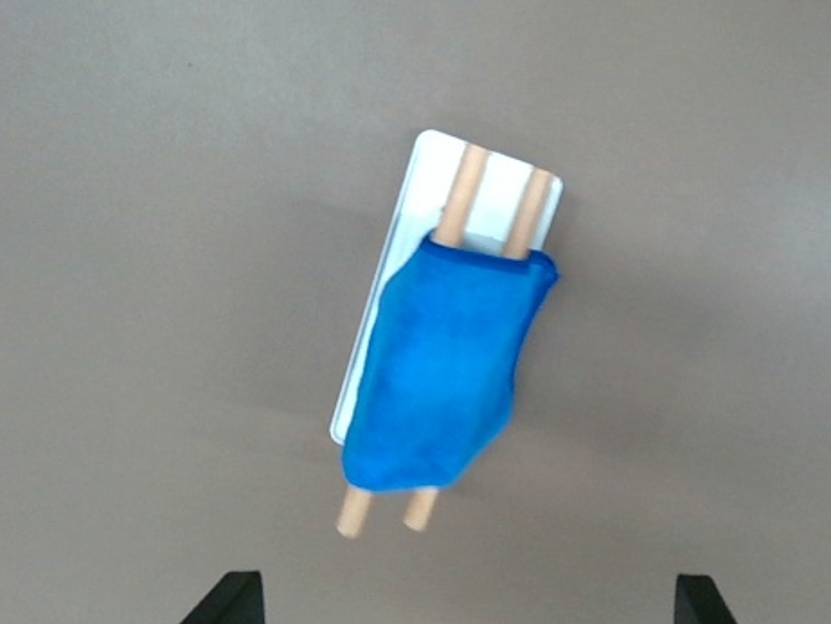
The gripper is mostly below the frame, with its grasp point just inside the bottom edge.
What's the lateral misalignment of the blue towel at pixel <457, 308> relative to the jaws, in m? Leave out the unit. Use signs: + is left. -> 0.021
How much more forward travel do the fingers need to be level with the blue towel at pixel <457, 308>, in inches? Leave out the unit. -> 9.0
